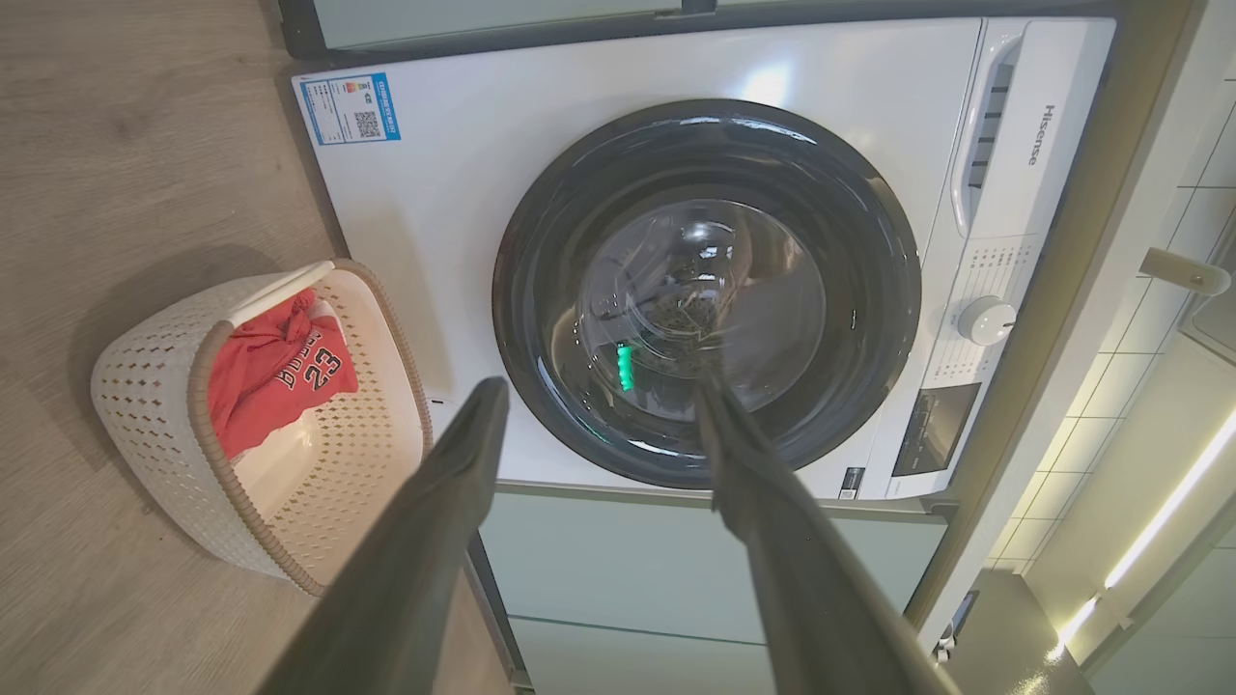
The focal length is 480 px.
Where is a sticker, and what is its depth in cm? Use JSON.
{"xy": [350, 104], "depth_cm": 53.7}
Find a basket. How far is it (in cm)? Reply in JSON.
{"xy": [281, 513], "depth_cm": 49.1}
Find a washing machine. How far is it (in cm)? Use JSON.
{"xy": [744, 204], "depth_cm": 51.3}
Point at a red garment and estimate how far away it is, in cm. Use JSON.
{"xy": [281, 370], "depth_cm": 38.2}
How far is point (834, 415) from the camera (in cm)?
57.7
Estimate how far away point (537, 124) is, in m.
0.506
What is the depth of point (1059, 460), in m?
1.286
